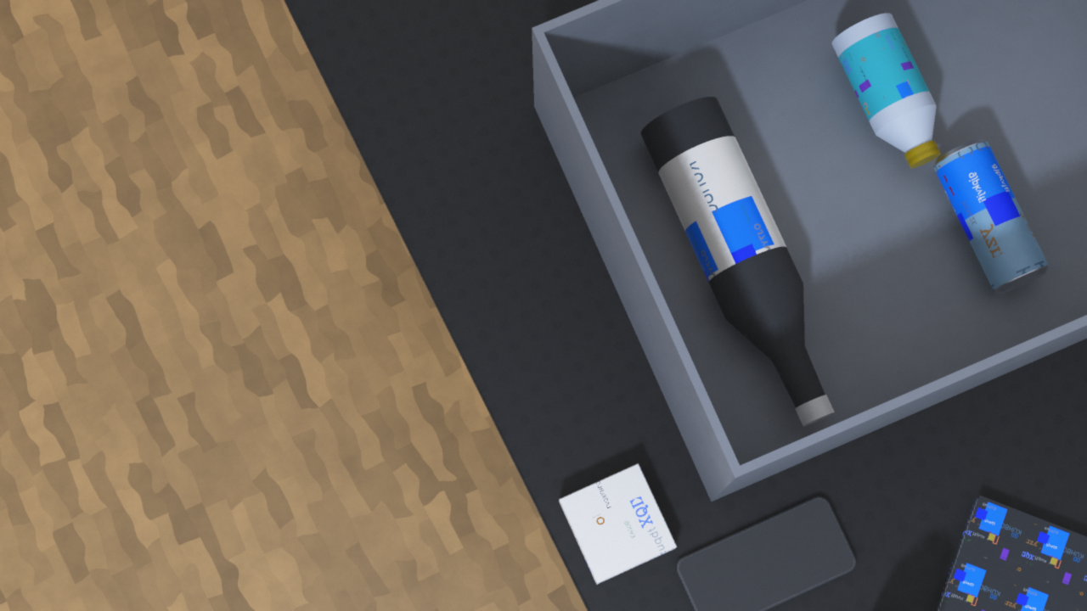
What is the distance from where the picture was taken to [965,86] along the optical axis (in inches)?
68.17

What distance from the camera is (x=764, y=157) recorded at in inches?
67.71

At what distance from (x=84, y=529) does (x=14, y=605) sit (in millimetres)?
127

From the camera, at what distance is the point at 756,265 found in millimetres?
1623

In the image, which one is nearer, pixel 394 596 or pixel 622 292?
pixel 622 292

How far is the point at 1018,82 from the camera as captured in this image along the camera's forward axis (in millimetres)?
1732

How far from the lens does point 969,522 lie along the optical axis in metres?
1.656

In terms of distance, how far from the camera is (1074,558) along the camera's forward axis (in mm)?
1637

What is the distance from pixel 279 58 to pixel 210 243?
0.266 meters

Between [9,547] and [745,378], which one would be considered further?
[9,547]

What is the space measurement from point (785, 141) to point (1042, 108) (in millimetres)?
241

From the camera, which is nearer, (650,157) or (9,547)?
(650,157)

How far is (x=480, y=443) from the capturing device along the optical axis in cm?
239.0

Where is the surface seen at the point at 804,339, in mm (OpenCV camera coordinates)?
(231, 30, 1644)

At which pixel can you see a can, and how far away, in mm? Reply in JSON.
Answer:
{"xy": [990, 216], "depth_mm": 1655}

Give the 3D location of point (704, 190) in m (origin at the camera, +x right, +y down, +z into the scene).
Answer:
(0.142, -0.101, 1.638)

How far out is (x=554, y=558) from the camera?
2362 mm

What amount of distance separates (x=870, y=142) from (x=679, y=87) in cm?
18.4
